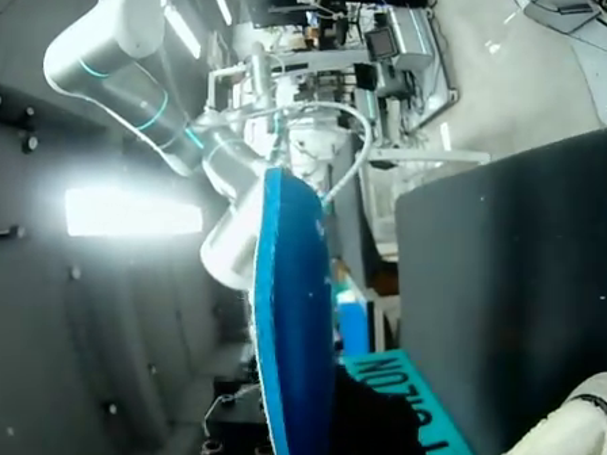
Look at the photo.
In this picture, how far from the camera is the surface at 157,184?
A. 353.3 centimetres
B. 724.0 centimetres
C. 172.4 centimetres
A.
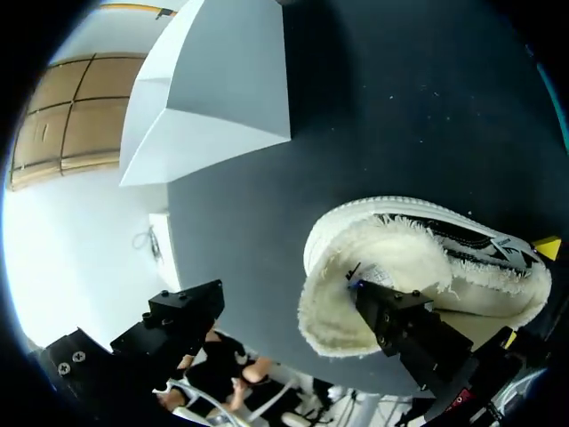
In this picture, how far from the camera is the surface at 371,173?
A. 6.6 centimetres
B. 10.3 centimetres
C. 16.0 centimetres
C.
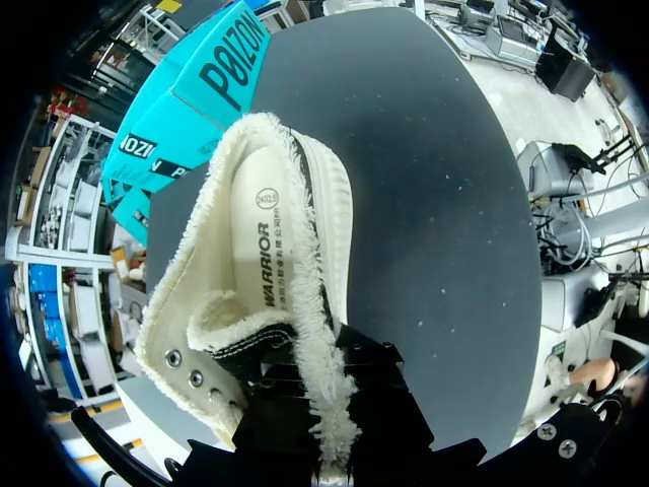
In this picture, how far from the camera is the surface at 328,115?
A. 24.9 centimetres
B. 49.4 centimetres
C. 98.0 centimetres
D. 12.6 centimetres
A.
